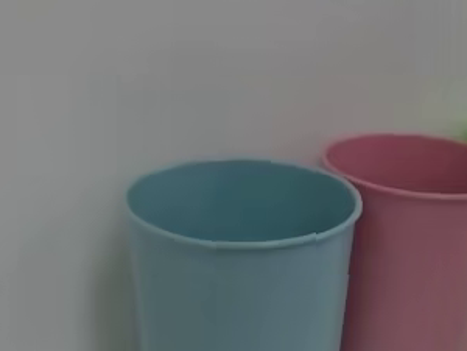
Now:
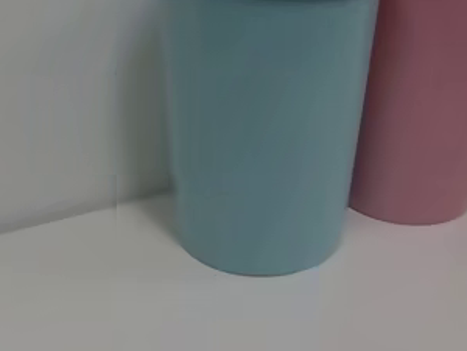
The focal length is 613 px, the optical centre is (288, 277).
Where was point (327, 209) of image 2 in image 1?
out of view
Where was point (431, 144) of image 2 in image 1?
[417, 350]
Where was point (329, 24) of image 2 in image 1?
[303, 266]
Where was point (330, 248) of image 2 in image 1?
out of view
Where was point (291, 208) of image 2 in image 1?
out of view
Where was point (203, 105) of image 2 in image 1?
[173, 342]
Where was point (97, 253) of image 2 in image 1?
out of view
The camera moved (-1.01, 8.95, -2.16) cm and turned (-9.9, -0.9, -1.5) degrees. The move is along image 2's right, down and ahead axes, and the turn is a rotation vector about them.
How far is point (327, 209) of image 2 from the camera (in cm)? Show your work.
Same point in image 1: out of view, so can't triangulate
Estimated depth ~ 48.7 cm
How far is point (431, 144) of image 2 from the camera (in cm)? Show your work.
Same point in image 1: (417, 350)
Lens distortion: small
Corrected for the turn = (417, 350) rotated by (9.9, 0.9, 1.5) degrees = (426, 247)
Parallax in y = 247 - 144 = 103 px
Pixels from centre = 247 - 277 = -30 px
Depth = (focal length * move down - pixels from centre * move ahead) / parallax = (613 * 8.95 - (-30) * (-2.16)) / 103 = (5486.35 - 64.8) / 103 = 5421.55 / 103 = 52.6 cm
